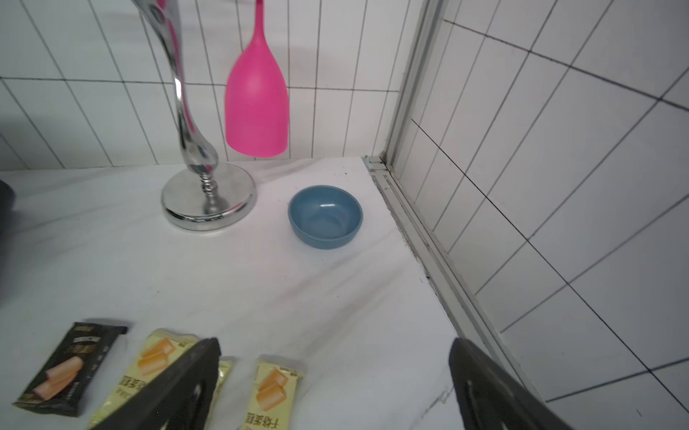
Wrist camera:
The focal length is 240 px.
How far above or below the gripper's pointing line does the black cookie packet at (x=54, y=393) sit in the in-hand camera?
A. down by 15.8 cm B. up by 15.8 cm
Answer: A
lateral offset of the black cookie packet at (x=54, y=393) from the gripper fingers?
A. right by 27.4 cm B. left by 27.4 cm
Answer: B
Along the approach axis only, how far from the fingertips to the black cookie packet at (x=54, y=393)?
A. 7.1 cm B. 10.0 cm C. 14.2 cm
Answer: A
